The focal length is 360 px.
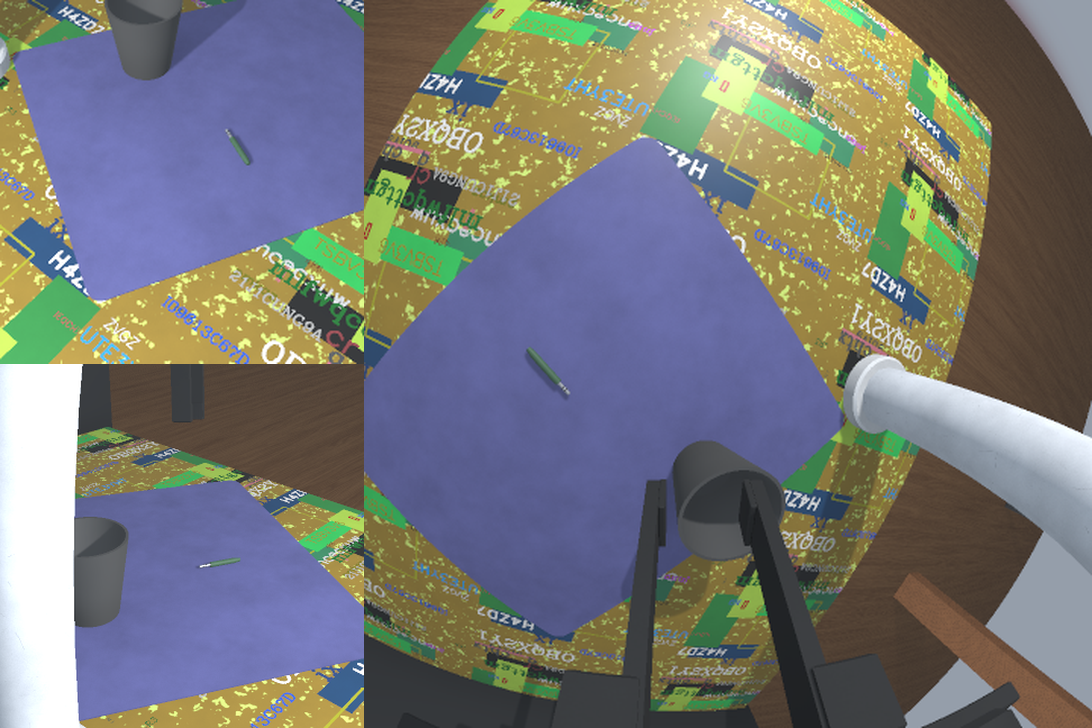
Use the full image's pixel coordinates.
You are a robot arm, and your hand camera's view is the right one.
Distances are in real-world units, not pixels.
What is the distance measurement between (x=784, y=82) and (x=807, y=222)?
6.67 inches

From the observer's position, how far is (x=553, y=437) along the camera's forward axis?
0.295m

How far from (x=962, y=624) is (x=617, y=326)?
1.966 meters

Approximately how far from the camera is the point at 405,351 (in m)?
0.235

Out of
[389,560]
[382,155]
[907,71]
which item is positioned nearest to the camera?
[382,155]

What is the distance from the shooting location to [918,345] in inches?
16.67

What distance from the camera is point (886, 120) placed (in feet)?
1.195

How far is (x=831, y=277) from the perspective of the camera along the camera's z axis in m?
0.364

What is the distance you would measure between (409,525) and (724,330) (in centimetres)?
40.0

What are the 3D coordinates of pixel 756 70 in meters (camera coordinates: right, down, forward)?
(0.039, -0.317, 0.302)

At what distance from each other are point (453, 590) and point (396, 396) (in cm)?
24.1

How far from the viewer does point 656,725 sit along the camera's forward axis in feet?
1.211

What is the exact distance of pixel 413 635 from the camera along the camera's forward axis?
0.256 meters

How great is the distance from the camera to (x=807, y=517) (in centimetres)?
40.6

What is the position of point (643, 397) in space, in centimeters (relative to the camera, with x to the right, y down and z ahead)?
(-7.5, 3.1, 31.8)

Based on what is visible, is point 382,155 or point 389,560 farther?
point 389,560
